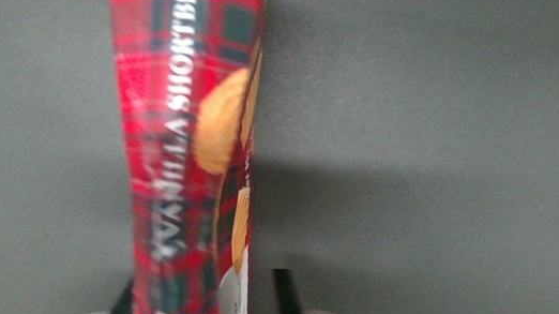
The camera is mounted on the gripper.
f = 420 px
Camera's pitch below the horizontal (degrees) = 86
